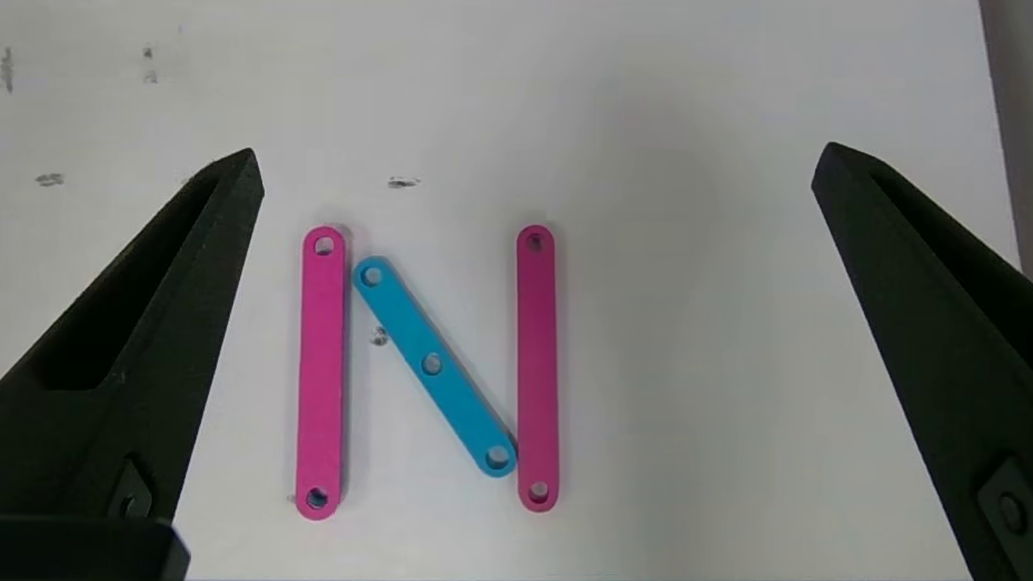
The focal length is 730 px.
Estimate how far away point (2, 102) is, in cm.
38.0
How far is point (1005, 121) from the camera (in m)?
0.482
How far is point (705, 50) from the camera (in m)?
0.368
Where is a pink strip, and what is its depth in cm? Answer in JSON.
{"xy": [537, 367], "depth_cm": 32.9}
